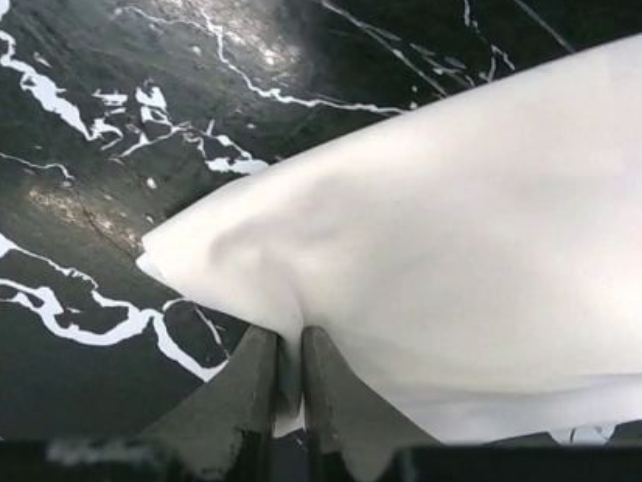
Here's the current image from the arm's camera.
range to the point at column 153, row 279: 14.8 cm.
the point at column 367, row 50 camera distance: 13.0 cm.
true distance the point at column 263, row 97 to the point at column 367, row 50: 2.4 cm.
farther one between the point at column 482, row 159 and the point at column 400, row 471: The point at column 482, row 159.
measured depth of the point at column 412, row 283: 14.2 cm.
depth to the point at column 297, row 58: 13.1 cm.
